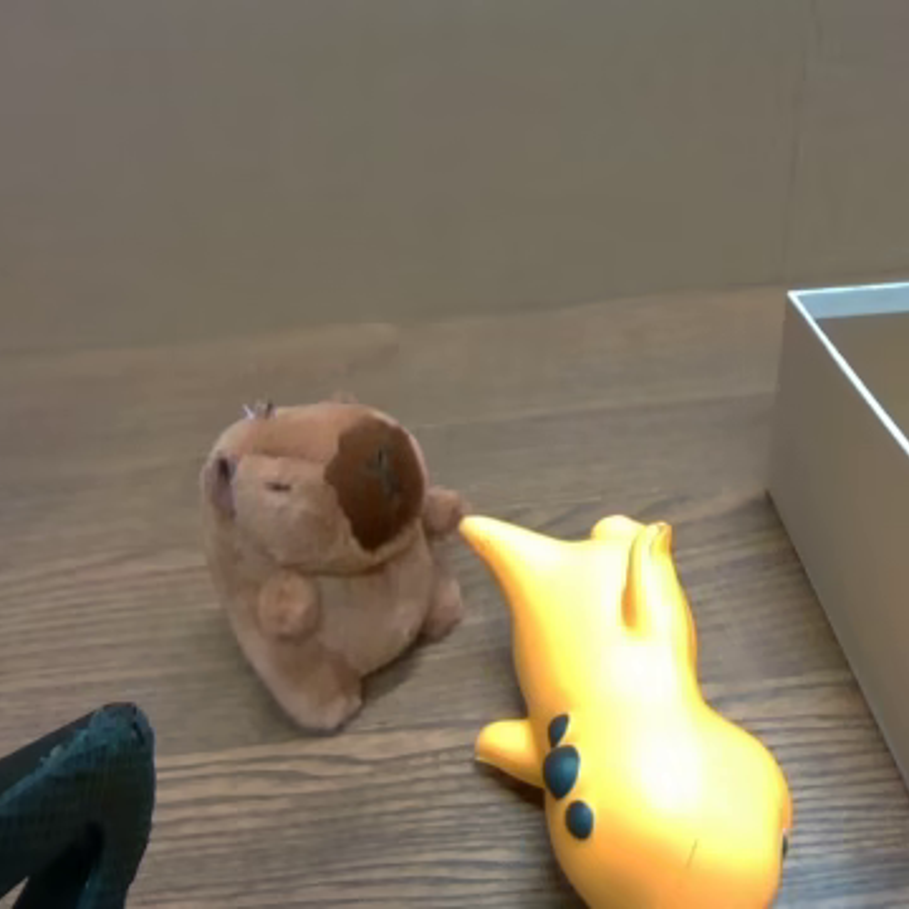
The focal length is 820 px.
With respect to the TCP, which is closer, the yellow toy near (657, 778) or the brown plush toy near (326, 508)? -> yellow toy
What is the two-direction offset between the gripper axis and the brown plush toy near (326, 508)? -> left by 7.3 cm / down by 5.5 cm
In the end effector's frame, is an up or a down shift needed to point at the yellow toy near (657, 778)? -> down
